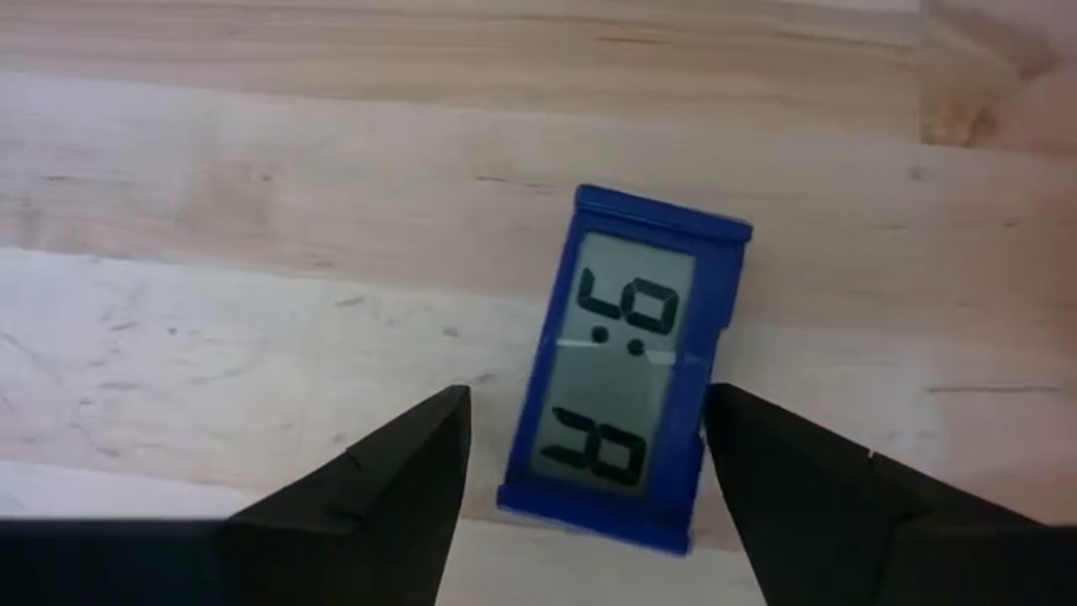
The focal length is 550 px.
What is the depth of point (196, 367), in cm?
11.8
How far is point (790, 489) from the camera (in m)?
0.08
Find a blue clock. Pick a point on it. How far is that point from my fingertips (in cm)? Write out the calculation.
Where the fingertips would meet: pixel (593, 403), depth ≈ 11.0 cm
Blue clock: pixel (631, 391), depth ≈ 9.7 cm
Forward = object depth − fingertip depth = 9.7 − 11.0 = -1.3 cm
Right of the fingertips ≈ 0.6 cm
Down from the fingertips ≈ -0.4 cm
Straight-line distance = √(forward² + right² + down²) = √((-1.3)² + 0.6² + (-0.4)²) = 1.5 cm
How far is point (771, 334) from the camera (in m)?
0.11
